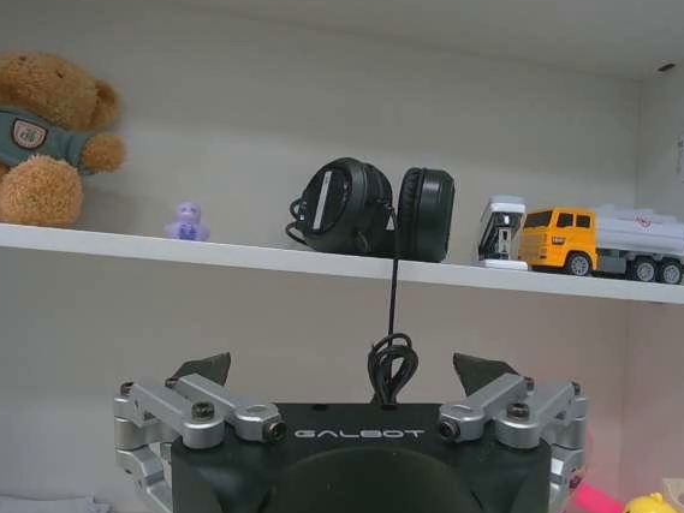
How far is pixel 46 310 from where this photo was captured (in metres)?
0.572

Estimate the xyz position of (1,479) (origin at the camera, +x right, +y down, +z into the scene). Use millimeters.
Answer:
(-420, 276, 559)

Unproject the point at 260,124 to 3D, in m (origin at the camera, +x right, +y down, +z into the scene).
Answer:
(-0.110, -0.179, 0.631)

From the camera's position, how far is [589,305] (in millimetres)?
716

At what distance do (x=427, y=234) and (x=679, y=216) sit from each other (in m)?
0.425

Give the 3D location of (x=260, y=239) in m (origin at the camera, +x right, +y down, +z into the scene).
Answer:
(-0.110, -0.023, 0.629)

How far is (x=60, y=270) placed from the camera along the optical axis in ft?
1.888

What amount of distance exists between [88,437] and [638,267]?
0.712m

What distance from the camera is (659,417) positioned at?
0.665 metres

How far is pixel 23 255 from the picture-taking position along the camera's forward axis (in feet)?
1.862

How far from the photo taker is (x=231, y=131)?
2.045 feet

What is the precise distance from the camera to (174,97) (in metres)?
0.609

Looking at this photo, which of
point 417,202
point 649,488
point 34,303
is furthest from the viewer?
point 649,488

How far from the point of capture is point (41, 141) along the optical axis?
0.476 metres

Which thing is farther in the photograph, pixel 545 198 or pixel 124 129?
pixel 545 198

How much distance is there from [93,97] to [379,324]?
1.511 feet

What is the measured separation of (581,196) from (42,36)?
0.777m

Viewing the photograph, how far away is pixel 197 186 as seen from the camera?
0.614 metres

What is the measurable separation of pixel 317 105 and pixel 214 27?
0.563 feet

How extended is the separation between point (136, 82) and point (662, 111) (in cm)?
73.8

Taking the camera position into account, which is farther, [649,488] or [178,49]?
[649,488]

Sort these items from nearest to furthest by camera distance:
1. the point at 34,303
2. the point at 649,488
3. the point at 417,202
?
the point at 417,202, the point at 34,303, the point at 649,488

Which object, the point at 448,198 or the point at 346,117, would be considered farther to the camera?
the point at 346,117
